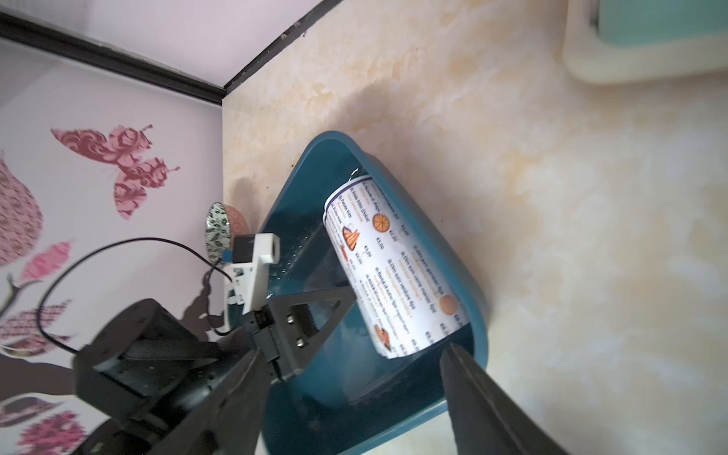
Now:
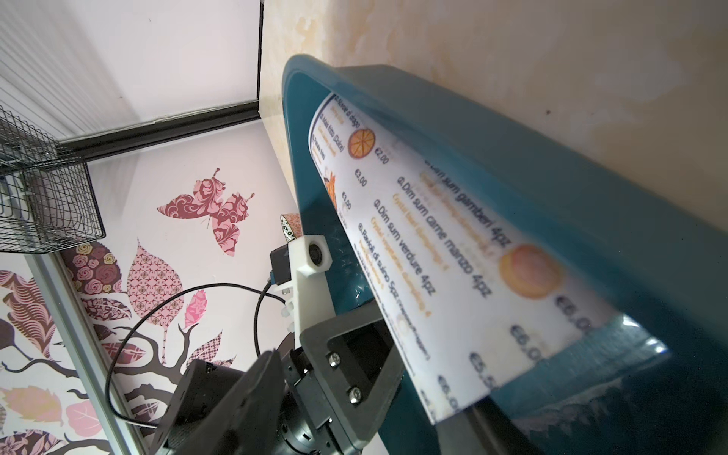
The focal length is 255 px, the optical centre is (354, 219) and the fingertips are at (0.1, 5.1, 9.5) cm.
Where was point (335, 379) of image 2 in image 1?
[290, 331]
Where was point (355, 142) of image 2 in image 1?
[377, 220]
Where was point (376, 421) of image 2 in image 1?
[312, 358]
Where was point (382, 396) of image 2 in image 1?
[319, 344]
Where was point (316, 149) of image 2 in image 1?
[341, 206]
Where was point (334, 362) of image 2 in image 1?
[290, 320]
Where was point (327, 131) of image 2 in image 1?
[356, 202]
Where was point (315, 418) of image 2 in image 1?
[268, 355]
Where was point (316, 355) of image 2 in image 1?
[279, 314]
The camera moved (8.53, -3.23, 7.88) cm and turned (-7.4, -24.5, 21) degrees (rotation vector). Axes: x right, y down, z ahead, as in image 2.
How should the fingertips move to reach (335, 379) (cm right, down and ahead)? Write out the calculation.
Match in image 1: (290, 331)
Lens distortion: small
Without the rotation = (290, 331) rotated by (7.4, 24.5, -21) degrees = (436, 290)
Parallax in x = 436 - 335 = 101 px
Pixels from centre = 436 - 354 = 82 px
Depth = (focal length * move right - pixels from centre * move ahead) / parallax = (255 * 8.53 - 82 * 7.88) / 101 = (2175.15 - 646.16) / 101 = 1528.99 / 101 = 15.1 cm
Right of the camera ~ -1.2 cm
Down from the camera ~ 8.9 cm
Offset = (right, down, depth) - fingertips = (-1.2, 8.9, 15.1) - (0.1, 5.1, 9.5) = (-1.3, 3.8, 5.6) cm
Between the fingers? no
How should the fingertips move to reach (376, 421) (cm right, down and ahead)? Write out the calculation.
Match in image 1: (312, 358)
Lens distortion: small
Without the rotation = (312, 358) rotated by (7.4, 24.5, -21) degrees = (468, 311)
Parallax in y = 311 - 421 = -110 px
Pixels from centre = 311 - 219 = 92 px
Depth = (focal length * move down - pixels from centre * move ahead) / parallax = (255 * (-3.23) - 92 * 7.88) / (-110) = (-823.65 - 724.96) / (-110) = -1548.61 / (-110) = 14.1 cm
Right of the camera ~ 1.2 cm
Down from the camera ~ 10.4 cm
Offset = (right, down, depth) - fingertips = (1.2, 10.4, 14.1) - (0.1, 5.1, 9.5) = (1.1, 5.3, 4.6) cm
Between the fingers? no
